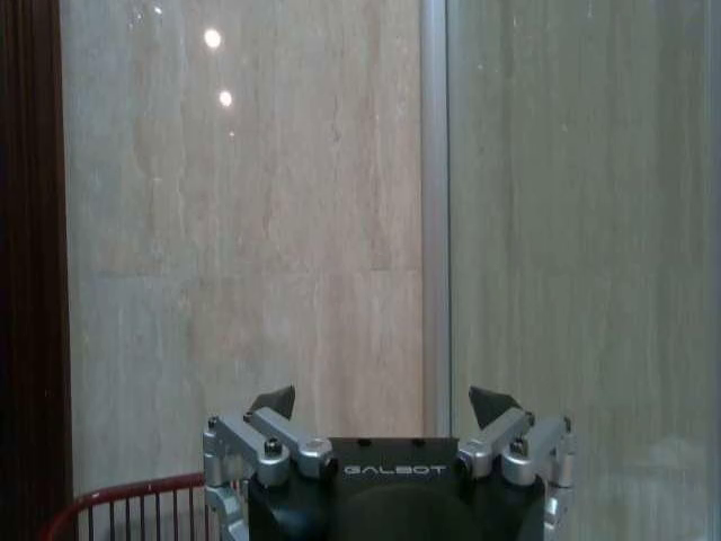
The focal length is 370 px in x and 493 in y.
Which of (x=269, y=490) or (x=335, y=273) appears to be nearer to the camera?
(x=269, y=490)

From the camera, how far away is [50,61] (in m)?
0.432

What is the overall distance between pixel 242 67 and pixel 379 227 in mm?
260

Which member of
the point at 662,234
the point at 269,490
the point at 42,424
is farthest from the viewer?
the point at 42,424

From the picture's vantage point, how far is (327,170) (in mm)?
547

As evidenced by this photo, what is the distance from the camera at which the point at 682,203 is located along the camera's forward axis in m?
0.272

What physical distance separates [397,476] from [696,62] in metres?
0.315

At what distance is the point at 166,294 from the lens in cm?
48.7

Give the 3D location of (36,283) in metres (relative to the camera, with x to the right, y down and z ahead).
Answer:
(-0.389, 0.007, 0.433)

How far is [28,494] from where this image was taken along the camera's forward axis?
1.419 ft

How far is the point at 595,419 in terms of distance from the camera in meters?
0.342

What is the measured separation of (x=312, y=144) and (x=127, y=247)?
0.880 ft

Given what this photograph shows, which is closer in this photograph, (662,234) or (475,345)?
(662,234)

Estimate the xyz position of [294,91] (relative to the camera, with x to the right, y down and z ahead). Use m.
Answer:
(-0.100, -0.201, 0.532)

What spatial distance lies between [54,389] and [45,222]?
0.150m

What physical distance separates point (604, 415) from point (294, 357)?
380 mm

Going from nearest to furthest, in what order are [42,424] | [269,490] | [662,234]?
[269,490], [662,234], [42,424]

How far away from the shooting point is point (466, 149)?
1.822 feet

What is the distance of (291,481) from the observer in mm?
122

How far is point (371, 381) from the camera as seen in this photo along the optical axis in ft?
1.868

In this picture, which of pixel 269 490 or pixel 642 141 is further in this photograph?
pixel 642 141

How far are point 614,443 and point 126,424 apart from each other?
1.822 feet

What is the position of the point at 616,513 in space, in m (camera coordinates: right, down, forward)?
(0.223, 0.157, 0.319)
